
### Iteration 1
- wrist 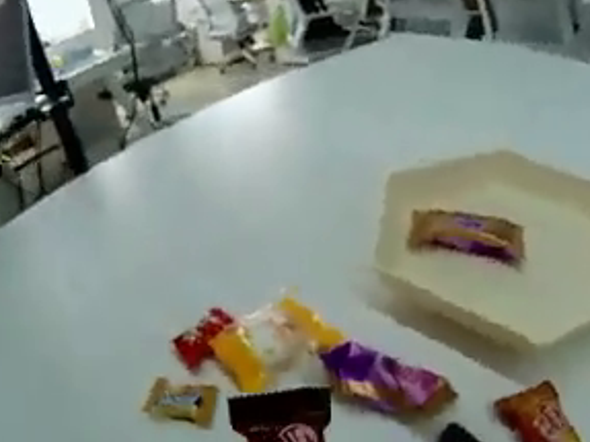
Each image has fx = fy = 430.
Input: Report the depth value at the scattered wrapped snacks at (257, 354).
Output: approximately 9.3 inches
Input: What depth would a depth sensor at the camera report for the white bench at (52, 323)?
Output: approximately 10.4 inches
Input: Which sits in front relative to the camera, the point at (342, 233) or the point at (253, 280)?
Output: the point at (253, 280)

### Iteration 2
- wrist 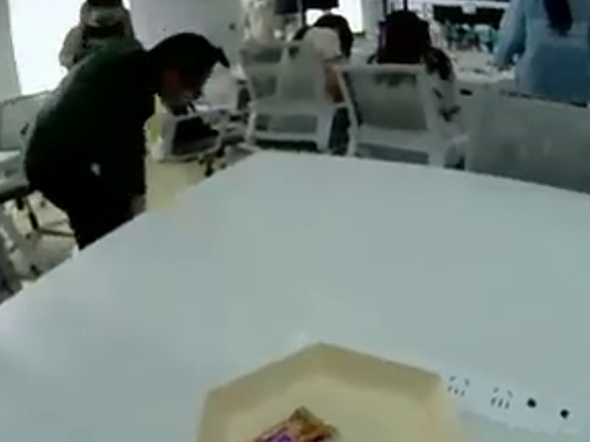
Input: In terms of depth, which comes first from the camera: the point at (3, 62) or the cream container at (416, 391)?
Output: the cream container at (416, 391)
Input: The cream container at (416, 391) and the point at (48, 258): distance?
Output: approximately 98.9 inches

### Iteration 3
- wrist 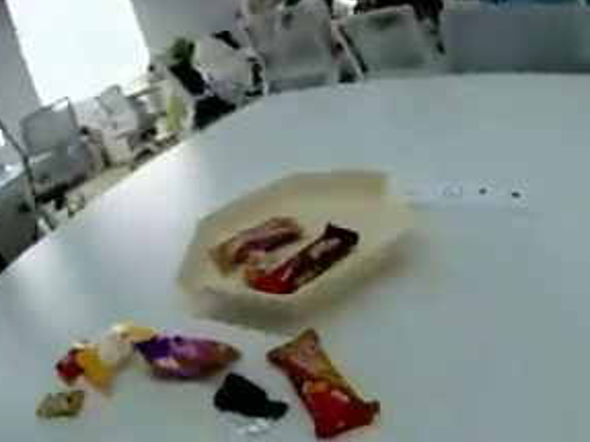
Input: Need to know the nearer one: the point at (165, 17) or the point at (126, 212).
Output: the point at (126, 212)
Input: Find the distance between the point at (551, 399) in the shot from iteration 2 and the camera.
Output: approximately 12.5 inches
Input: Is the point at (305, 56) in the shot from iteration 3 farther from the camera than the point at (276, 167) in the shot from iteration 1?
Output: yes
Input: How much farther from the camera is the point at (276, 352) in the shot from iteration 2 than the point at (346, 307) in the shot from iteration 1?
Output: 5.3 inches
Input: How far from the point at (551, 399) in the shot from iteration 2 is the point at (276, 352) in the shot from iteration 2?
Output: approximately 10.7 inches
